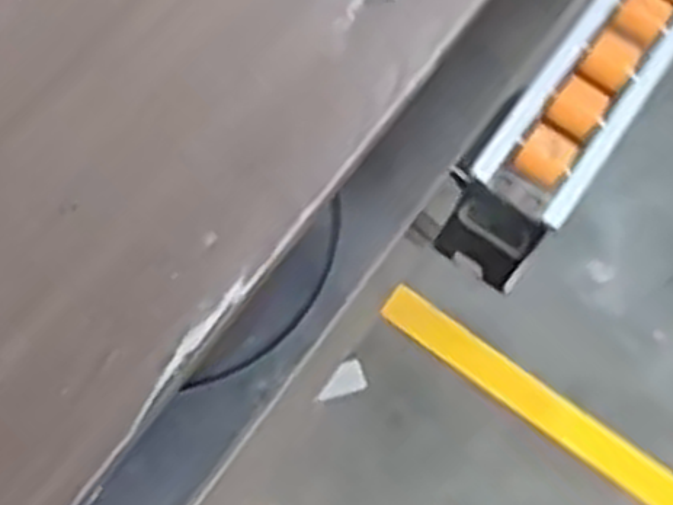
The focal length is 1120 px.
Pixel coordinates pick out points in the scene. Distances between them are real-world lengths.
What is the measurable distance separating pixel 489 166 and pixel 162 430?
18.33 inches

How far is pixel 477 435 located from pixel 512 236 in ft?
2.884

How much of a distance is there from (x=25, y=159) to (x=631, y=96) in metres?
0.330

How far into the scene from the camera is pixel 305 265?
101.8cm

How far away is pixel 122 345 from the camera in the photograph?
522 millimetres

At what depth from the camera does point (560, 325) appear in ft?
5.059

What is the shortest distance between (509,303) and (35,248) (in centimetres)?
108.4

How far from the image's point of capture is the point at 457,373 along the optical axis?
1492 millimetres

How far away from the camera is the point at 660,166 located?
175.4cm

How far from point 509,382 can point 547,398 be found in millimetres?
52

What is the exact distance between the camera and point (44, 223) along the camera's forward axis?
0.545 m

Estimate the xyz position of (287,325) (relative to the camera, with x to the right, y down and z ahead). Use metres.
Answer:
(-0.046, 0.064, 0.998)

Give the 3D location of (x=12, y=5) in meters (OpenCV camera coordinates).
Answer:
(-0.176, -0.134, 0.590)

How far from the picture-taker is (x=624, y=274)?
64.92 inches

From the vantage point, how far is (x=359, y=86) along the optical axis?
594 millimetres

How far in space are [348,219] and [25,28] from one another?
1.608 feet

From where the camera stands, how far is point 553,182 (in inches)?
23.97

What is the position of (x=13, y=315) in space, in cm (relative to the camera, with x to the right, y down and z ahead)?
(-15.4, 3.0, 52.2)
